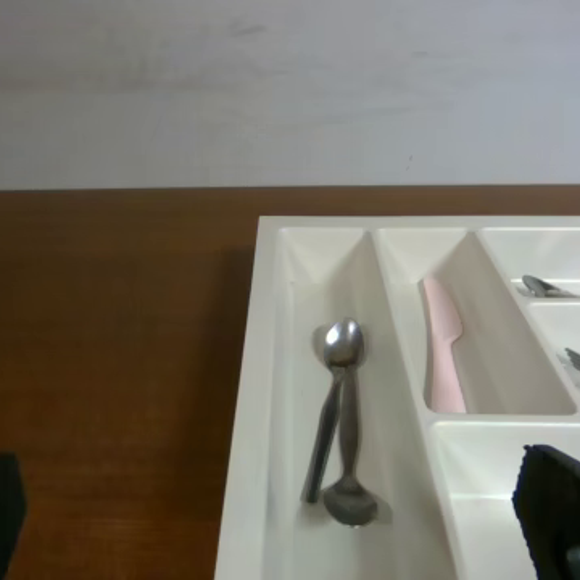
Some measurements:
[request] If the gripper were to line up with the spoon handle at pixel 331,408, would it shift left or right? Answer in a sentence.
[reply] The spoon handle at pixel 331,408 lies to the gripper's right.
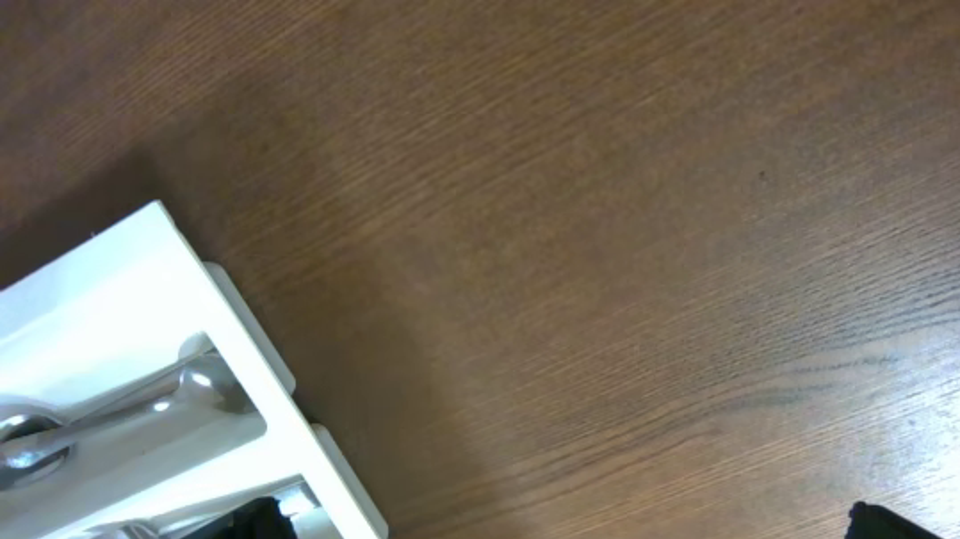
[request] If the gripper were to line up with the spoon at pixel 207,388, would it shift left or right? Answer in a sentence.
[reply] The spoon at pixel 207,388 lies to the gripper's left.
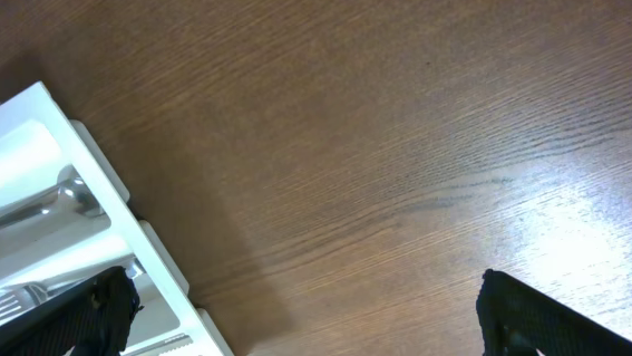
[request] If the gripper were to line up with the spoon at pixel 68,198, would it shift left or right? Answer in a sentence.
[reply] The spoon at pixel 68,198 lies to the gripper's left.
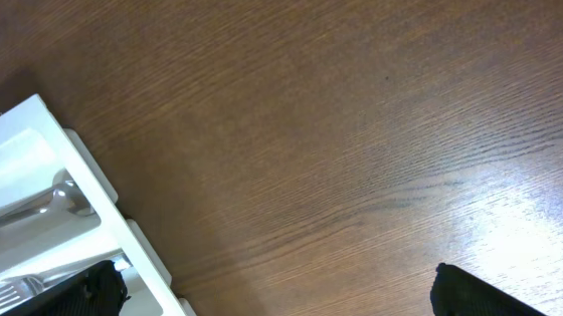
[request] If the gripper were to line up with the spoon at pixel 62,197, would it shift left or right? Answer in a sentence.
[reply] The spoon at pixel 62,197 lies to the gripper's left.
